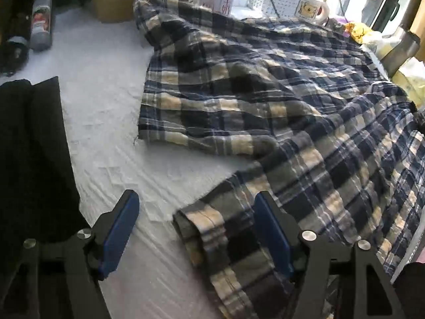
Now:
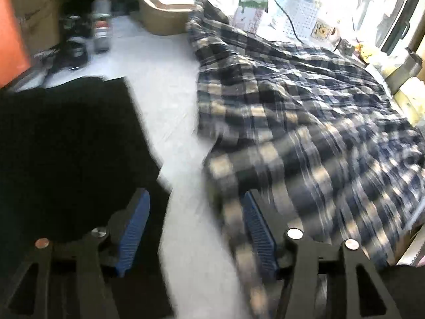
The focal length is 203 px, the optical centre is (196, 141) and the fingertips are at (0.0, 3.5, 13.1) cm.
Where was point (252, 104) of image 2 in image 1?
[220, 95]
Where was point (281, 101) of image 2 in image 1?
[263, 89]
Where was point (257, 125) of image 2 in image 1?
[228, 124]
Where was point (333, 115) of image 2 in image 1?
[333, 101]
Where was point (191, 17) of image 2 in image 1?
out of view
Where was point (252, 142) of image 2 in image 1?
[221, 150]
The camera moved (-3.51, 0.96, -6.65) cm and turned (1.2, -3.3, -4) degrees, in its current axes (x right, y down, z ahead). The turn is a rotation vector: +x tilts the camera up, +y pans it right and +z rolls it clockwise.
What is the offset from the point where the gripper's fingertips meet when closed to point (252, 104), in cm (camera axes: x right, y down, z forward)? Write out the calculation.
Match in image 1: (220, 95)
Lens distortion: too large to triangulate
Depth ~ 24.6 cm
Right of the camera ~ 7.1 cm
Down from the camera ~ -4.7 cm
Offset = (right, down, depth) - fingertips = (7.1, -4.7, 24.6) - (0.0, 3.5, 13.1) = (7.1, -8.2, 11.5) cm
Would closing now pinch that exact spot? no
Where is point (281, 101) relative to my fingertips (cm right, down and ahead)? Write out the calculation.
Match in image 1: (263, 89)
Lens distortion: small
Corrected for the turn = (263, 89) rotated by (-1.2, 3.3, 4) degrees = (279, 98)
Shift in y = 98 - 101 = -3 px, too small to triangulate
Depth ~ 24.0 cm
Right of the camera ~ 11.0 cm
Down from the camera ~ -5.1 cm
Offset = (right, down, depth) - fingertips = (11.0, -5.1, 24.0) - (0.0, 3.5, 13.1) = (11.0, -8.6, 10.9) cm
Would closing now pinch that exact spot? no
